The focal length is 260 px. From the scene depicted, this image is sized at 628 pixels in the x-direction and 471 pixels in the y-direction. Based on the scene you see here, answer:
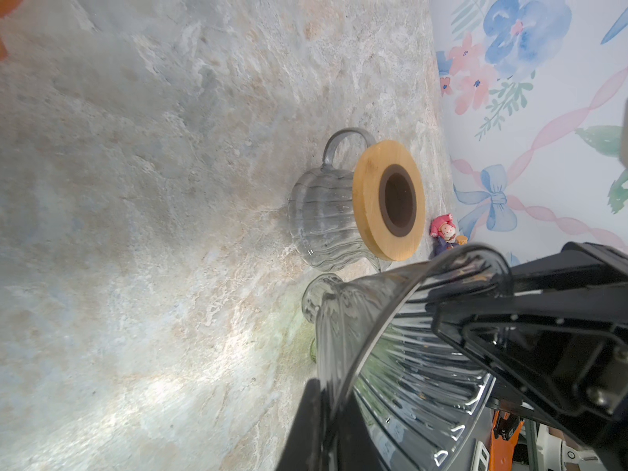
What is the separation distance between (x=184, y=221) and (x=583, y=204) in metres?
0.670

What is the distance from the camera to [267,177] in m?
0.273

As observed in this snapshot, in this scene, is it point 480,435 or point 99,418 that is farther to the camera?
point 480,435

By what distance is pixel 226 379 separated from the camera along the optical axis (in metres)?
0.235

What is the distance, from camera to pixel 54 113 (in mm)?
177

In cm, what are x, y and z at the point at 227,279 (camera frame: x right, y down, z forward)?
(-7.6, 3.7, 24.1)

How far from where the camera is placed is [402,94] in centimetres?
45.5

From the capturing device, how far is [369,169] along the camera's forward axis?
207mm

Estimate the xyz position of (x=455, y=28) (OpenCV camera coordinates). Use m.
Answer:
(0.315, -0.427, 0.570)

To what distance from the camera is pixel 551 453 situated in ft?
3.071

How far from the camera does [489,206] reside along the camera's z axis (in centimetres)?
59.2

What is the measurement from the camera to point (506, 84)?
524 millimetres

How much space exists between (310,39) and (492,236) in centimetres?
55.9

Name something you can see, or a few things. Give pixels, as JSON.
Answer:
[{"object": "wooden lid", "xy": [389, 199]}, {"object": "dripper", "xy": [401, 367]}]

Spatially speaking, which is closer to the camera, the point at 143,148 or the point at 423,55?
the point at 143,148

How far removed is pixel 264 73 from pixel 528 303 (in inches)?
11.31

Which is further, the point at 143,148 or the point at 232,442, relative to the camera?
the point at 232,442

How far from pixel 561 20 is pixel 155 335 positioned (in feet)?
2.443
